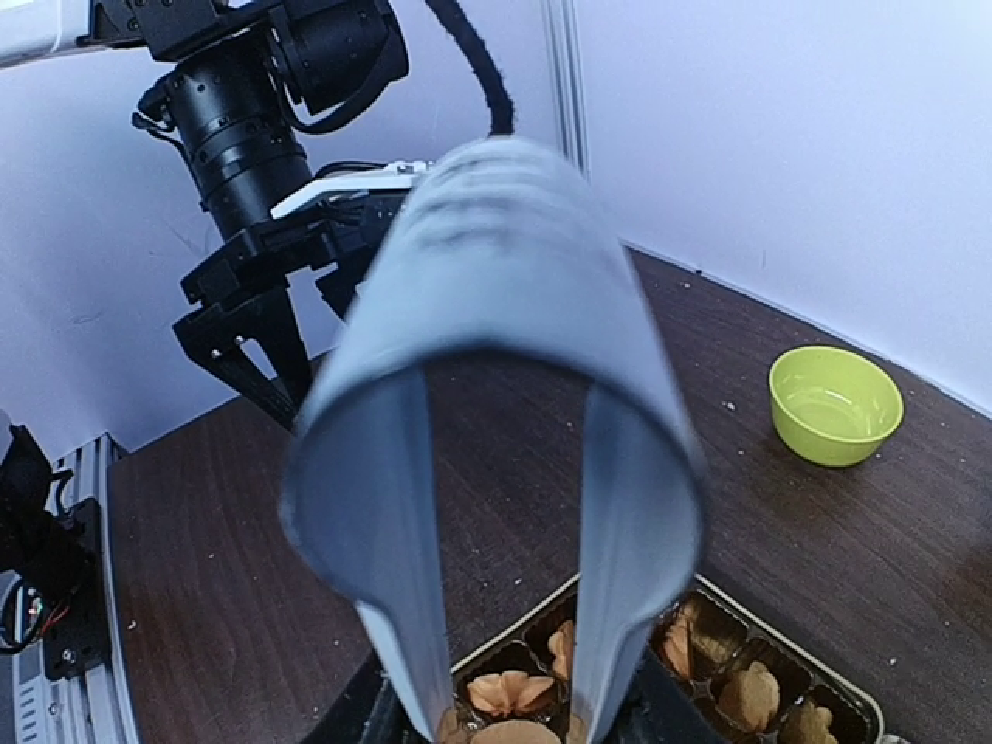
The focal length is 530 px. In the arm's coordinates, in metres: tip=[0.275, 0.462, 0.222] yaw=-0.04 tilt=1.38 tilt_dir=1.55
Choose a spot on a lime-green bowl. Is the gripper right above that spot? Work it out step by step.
Lime-green bowl: at (834, 402)
Where the gripper would land: (512, 650)
Gap right in the image ≈ 0.256 m
Gap up in the image ≈ 0.254 m
Image right, in the arm's axes = (cos(yaw), sin(yaw)) = (cos(-0.04), sin(-0.04)) = (0.999, -0.040)
Image up, in the arm's axes = (-sin(yaw), cos(yaw)) = (0.040, 0.999)
Move = gap right × image right + gap up × image up = 0.256 × (0.999, -0.040) + 0.254 × (0.040, 0.999) = (0.266, 0.244) m
Target = tip + move = (0.275, 0.462) + (0.266, 0.244) = (0.541, 0.706) m
Length of the move = √(0.266² + 0.244²) = 0.361 m
Lined up (within 0.02 m)? 0.361 ≥ 0.02, so no
